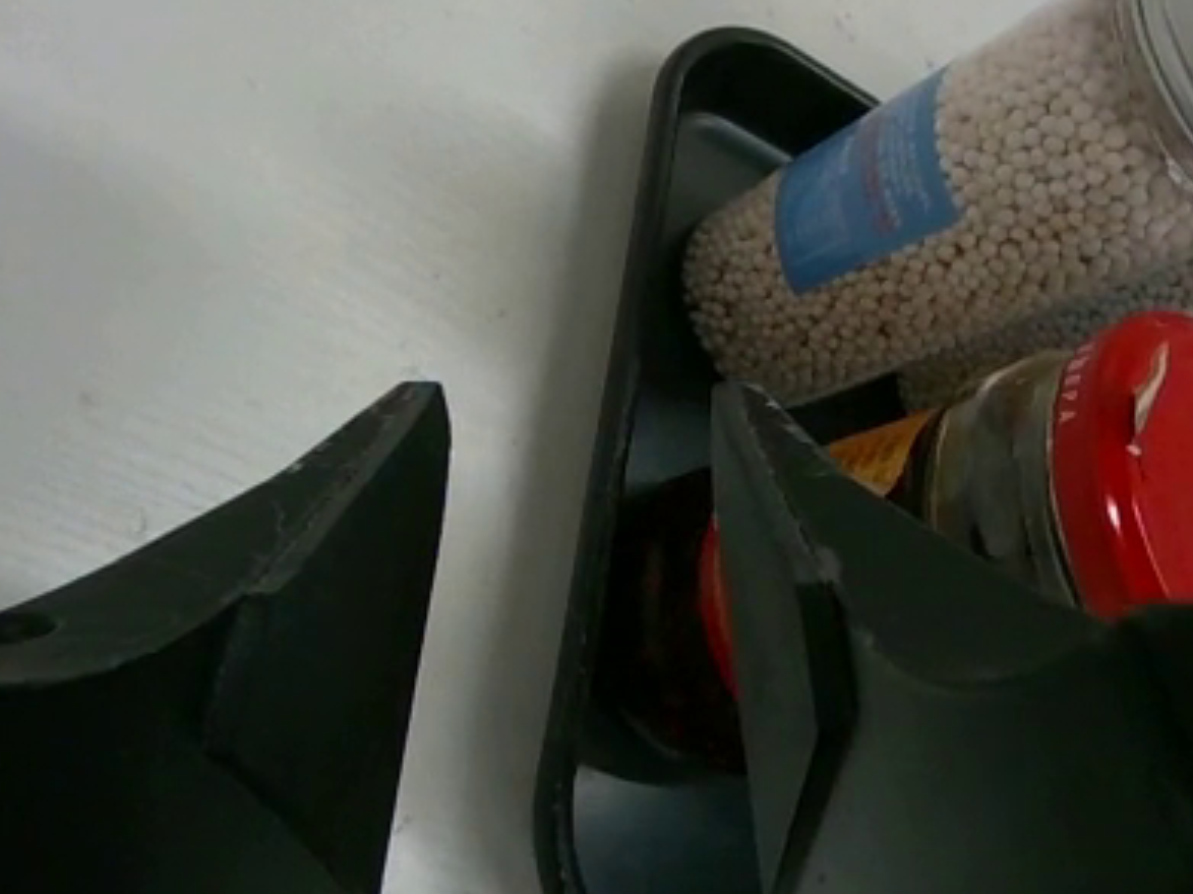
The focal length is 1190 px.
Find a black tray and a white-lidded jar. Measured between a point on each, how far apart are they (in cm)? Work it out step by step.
Black tray: pixel (645, 843), depth: about 25.2 cm
White-lidded jar: pixel (1173, 108), depth: about 20.5 cm
Gap across the image: about 17.5 cm
Depth gap = 25.2 - 20.5 = 4.7 cm
Total distance = sqrt(gap across the image^2 + depth gap^2) = sqrt(17.5^2 + 4.7^2) = 18.1 cm
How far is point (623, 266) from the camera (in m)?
0.28
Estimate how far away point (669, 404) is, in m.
0.30
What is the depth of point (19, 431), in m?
0.21
